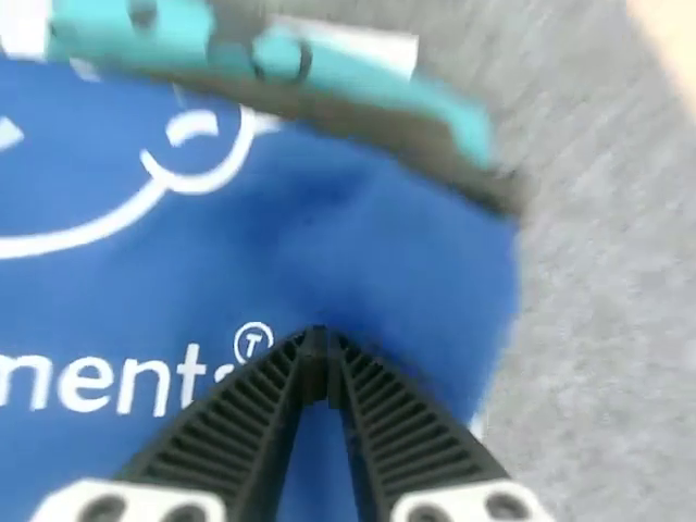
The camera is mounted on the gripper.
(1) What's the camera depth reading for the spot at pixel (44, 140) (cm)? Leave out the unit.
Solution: 13.9
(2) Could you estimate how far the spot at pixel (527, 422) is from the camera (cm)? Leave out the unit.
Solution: 20.5
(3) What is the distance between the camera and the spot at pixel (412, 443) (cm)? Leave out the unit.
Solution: 9.3
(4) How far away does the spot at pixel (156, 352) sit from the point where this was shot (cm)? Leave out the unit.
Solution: 14.0
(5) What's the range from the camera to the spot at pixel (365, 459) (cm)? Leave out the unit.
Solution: 8.9
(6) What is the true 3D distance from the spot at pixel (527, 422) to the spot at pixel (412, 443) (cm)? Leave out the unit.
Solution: 13.2
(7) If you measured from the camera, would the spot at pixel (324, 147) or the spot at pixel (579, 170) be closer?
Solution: spot at pixel (324, 147)
